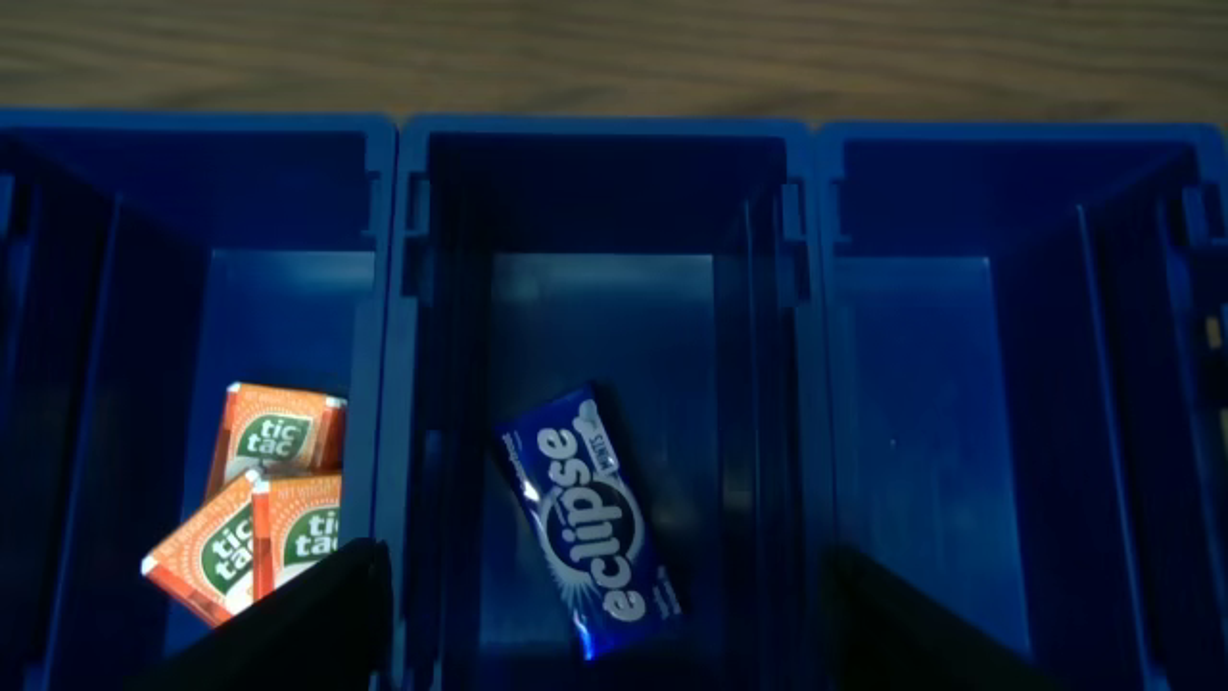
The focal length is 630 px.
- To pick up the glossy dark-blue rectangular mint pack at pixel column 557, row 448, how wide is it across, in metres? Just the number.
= 0.031
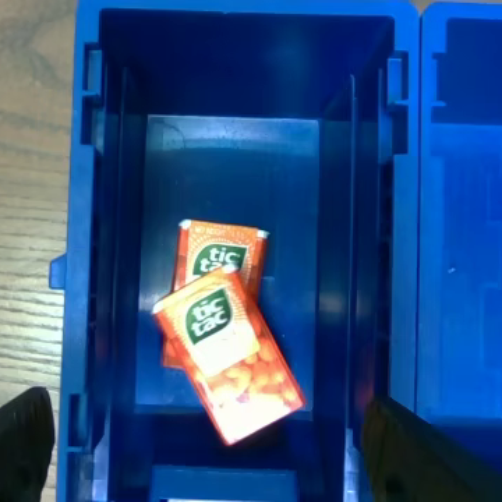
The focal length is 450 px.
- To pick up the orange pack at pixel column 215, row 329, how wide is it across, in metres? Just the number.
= 0.033
